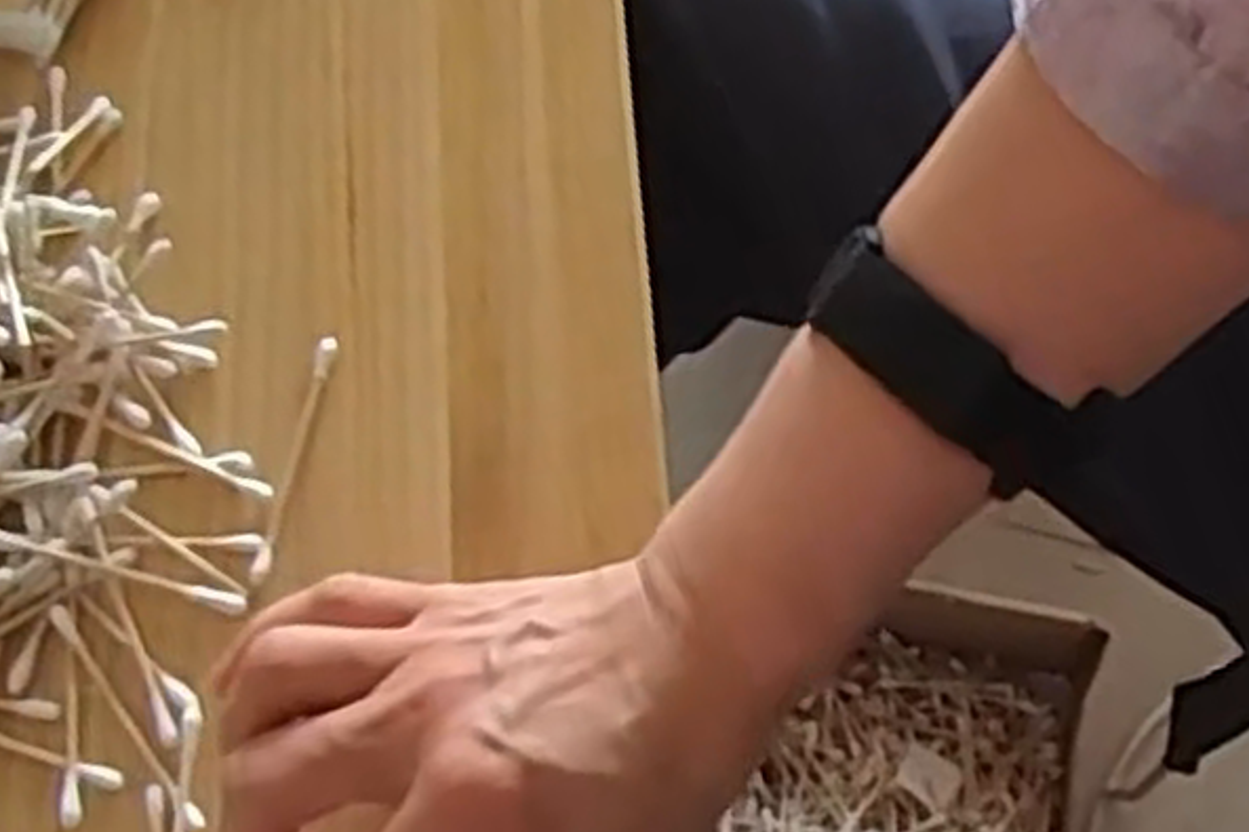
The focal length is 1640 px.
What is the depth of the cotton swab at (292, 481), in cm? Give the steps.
Opposite edges: (332, 334), (251, 601)
Physical size ≈ 7.8 cm
Size in the image = √((332 − 251)² + (601 − 334)²) = 279 px
Distance = focal length × physical size ÷ size in the image = 1640 × 7.8 ÷ 279 = 45.8 cm
